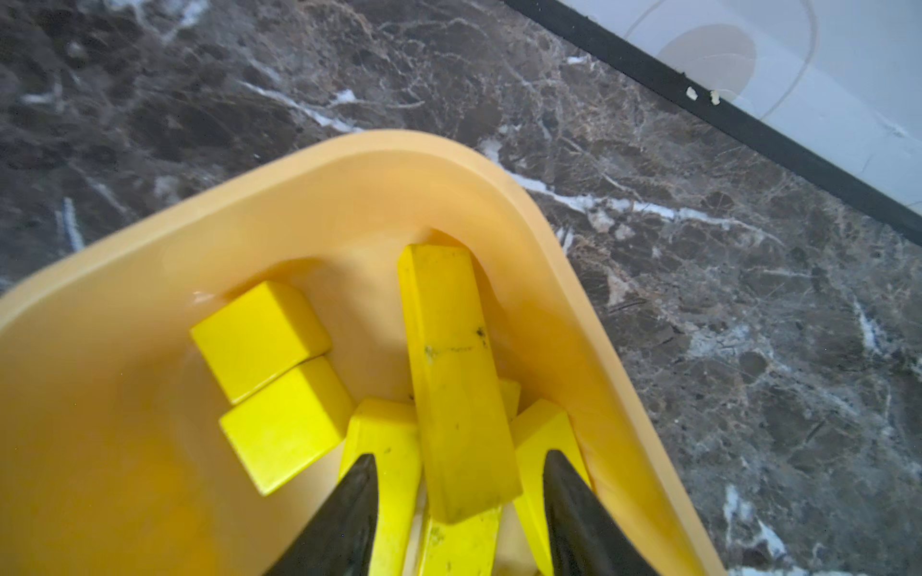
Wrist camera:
Prompt: Gripper aimed at the yellow bar @ (457, 373), within 2 cm? Write 1 for yes and 0 for no.
Response: 1

